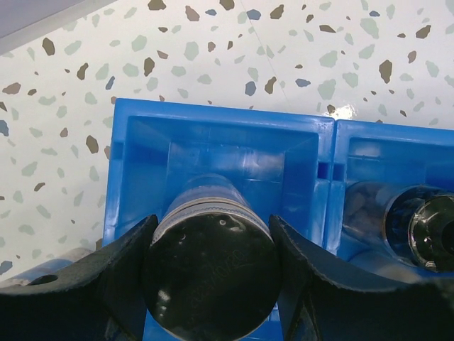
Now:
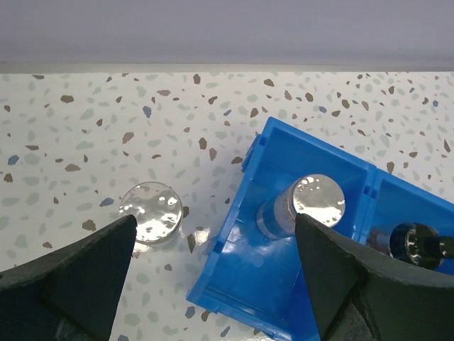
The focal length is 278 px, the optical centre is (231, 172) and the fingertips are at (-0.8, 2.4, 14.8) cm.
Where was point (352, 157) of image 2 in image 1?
[287, 117]
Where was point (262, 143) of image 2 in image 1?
[117, 155]
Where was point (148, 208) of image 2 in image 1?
out of view
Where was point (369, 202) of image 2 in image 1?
[331, 187]
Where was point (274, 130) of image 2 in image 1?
[134, 119]
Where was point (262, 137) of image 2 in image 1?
[116, 143]
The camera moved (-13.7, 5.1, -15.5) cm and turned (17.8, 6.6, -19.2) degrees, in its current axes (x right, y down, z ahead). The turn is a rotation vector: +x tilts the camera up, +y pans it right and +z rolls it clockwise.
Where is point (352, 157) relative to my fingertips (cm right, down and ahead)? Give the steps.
Match in image 1: (287, 117)
Lens distortion: small
With the camera's turn undone = (287, 117) rotated by (-17.8, -6.6, 19.2) degrees = (255, 219)
Disparity in x = 255 − 352 = -97 px
Pixels from centre = 255 − 231 = 24 px
Depth = (focal length × move right − pixels from centre × move ahead) ÷ disparity = (278 × (-13.7) − 24 × (-15.5)) ÷ (-97) = (-3808.6 − (-372)) ÷ (-97) = -3436.6 ÷ (-97) = 35.4 cm
Right of the camera ≈ 15.6 cm
Down from the camera ≈ -2.0 cm
Offset = (right, down, depth) − fingertips = (15.6, -2.0, 35.4) − (-0.8, 2.4, 14.8) = (16.4, -4.4, 20.6) cm
Would closing now pinch that exact spot? no
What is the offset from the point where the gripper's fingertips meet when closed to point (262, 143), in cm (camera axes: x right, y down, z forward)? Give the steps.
Match in image 1: (117, 155)
Lens distortion: small
With the camera's turn undone = (117, 155) rotated by (-17.8, -6.6, 19.2) degrees = (75, 197)
Disparity in x = 75 − 262 = -187 px
Pixels from centre = 75 − 231 = -156 px
Depth = (focal length × move right − pixels from centre × move ahead) ÷ disparity = (278 × (-13.7) − (-156) × (-15.5)) ÷ (-187) = (-3808.6 − 2418) ÷ (-187) = -6226.6 ÷ (-187) = 33.3 cm
Right of the camera = (x − centre x) × depth ÷ focal length = (262 − 231) × 33.3 ÷ 278 = 3.7 cm
Down from the camera = (y − centre y) × depth ÷ focal length = (143 − 172) × 33.3 ÷ 278 = -3.5 cm
Offset = (right, down, depth) − fingertips = (3.7, -3.5, 33.3) − (-0.8, 2.4, 14.8) = (4.5, -5.9, 18.5) cm
Would closing now pinch that exact spot? no
